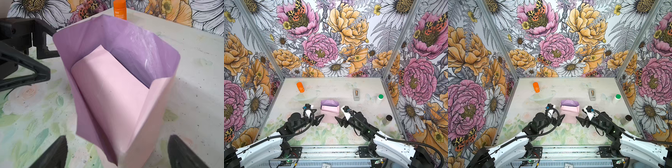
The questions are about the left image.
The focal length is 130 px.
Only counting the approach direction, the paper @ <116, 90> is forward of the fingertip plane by 6.8 centimetres.
